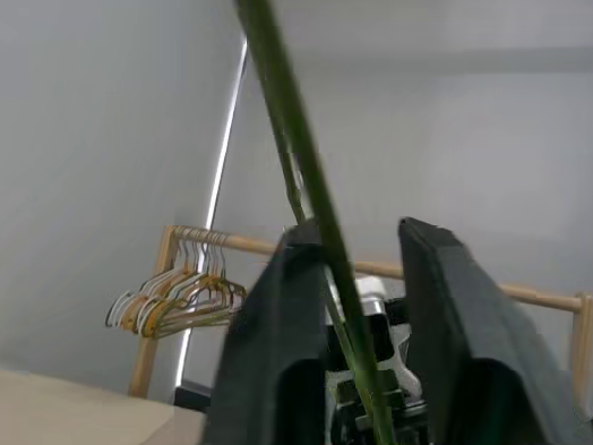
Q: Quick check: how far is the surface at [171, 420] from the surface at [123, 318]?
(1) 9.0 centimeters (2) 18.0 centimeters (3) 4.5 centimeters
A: (2)
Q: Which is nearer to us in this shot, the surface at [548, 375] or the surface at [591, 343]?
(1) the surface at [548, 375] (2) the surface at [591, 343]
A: (1)
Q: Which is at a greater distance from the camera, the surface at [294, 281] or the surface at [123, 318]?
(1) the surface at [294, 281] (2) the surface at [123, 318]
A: (2)
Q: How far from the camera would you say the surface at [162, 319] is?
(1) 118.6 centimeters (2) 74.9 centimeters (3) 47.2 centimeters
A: (2)
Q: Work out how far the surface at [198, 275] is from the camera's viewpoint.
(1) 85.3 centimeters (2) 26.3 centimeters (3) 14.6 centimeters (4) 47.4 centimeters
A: (1)
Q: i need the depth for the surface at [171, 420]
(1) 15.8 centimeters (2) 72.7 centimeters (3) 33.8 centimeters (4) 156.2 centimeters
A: (2)
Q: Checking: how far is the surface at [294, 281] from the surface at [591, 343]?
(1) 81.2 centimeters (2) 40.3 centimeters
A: (1)
